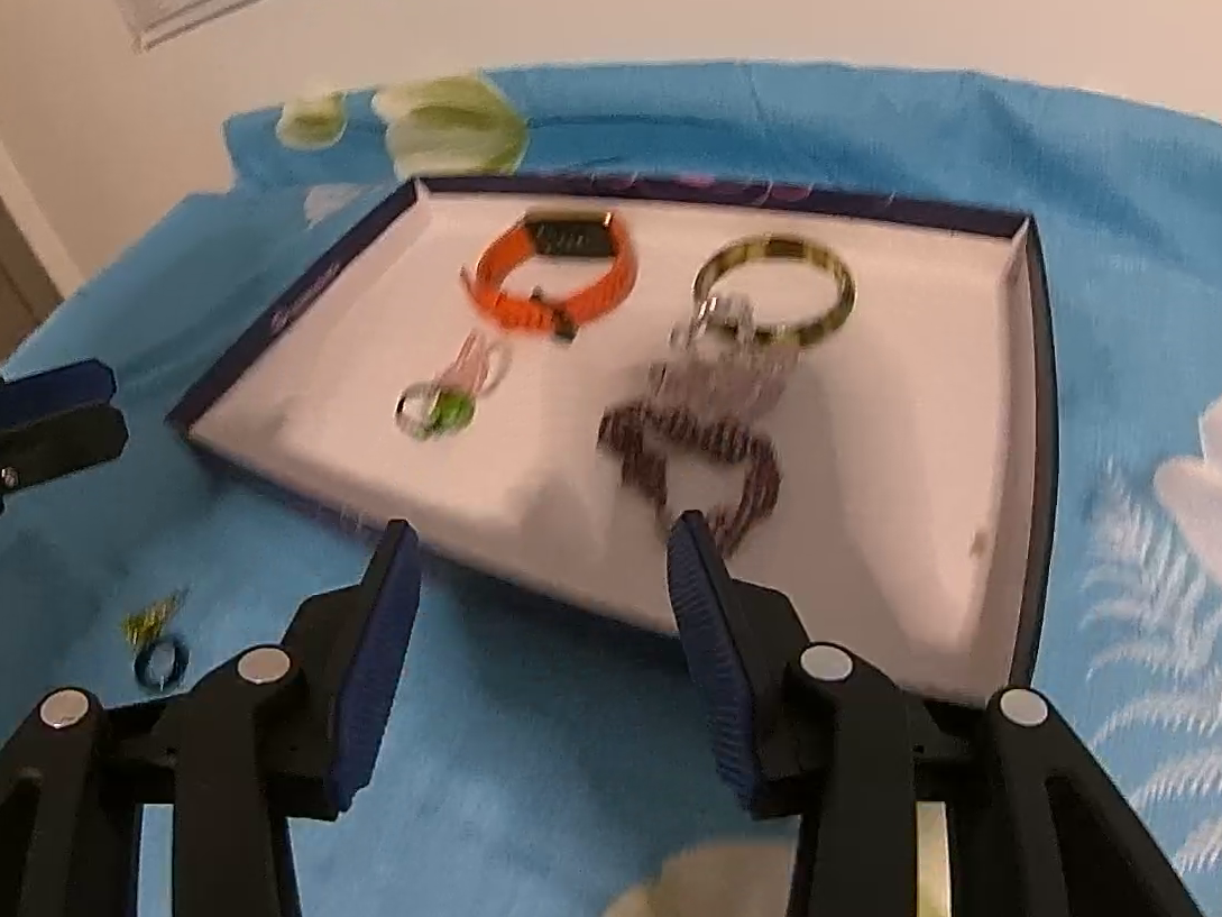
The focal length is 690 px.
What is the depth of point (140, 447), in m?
0.290
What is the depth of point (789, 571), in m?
0.171
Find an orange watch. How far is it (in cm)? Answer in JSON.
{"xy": [545, 235], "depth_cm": 29.7}
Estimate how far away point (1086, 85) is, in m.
0.231
